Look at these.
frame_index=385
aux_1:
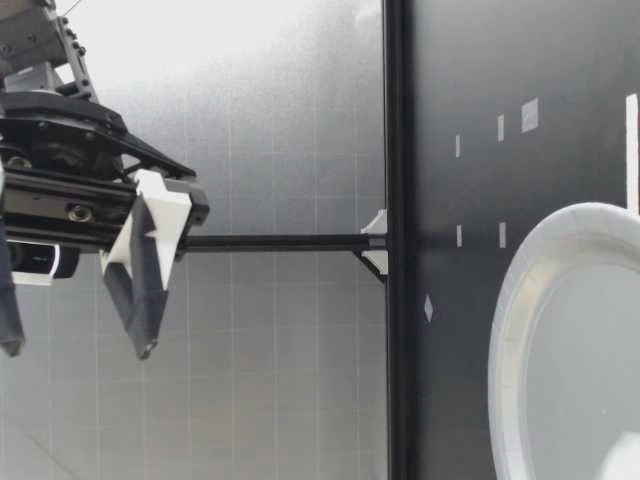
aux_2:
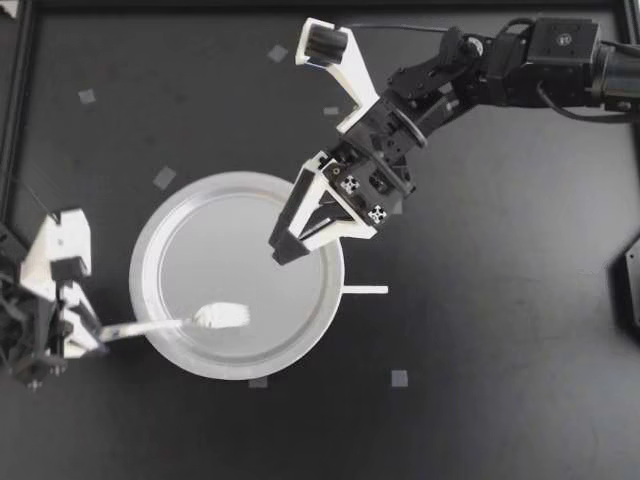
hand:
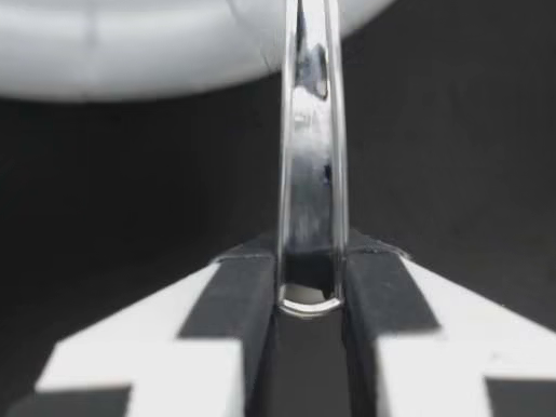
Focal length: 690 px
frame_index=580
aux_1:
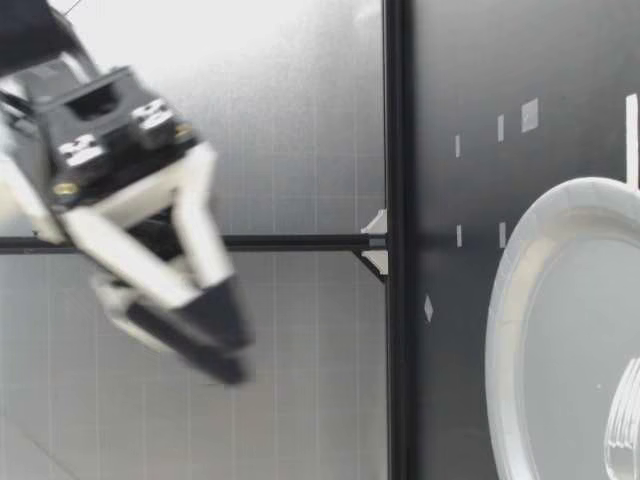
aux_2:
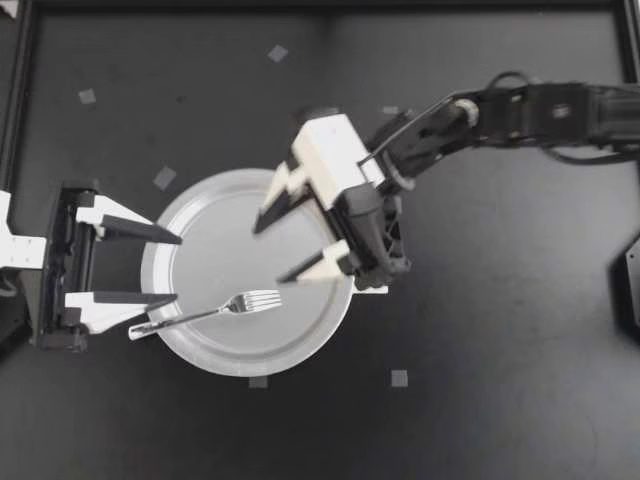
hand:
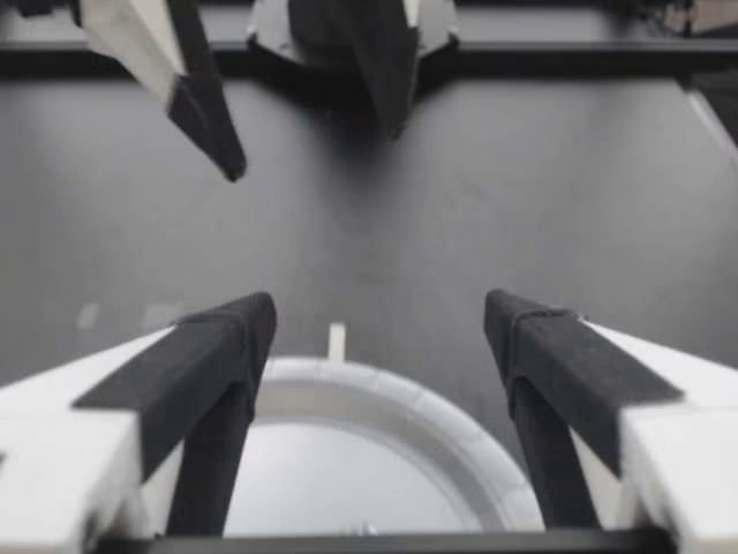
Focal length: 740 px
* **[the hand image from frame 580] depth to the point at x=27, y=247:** 45.7 cm.
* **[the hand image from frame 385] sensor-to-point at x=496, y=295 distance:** 23.4 cm.
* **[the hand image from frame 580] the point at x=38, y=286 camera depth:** 43.2 cm.
